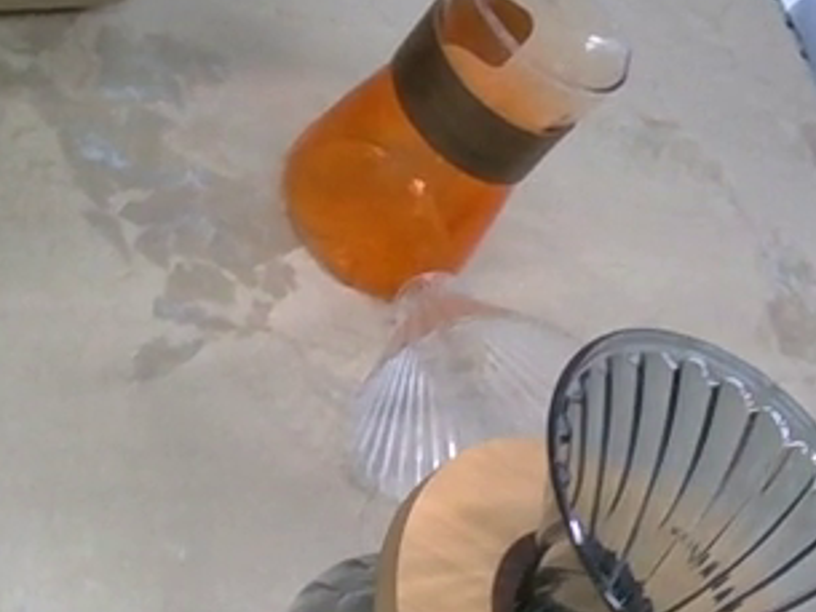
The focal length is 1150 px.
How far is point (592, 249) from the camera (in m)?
0.591
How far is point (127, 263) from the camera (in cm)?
42.4
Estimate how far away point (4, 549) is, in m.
0.352
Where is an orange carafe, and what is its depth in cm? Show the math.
Pixel: (418, 150)
Opposite edges: (388, 65), (515, 183)
Size in pixels = sqrt((515 - 388)^2 + (183 - 65)^2) = 173 px
Real size: about 6.5 cm
Depth = focal length * real size / size in pixels = 1150 * 6.5 / 173 = 43.2 cm
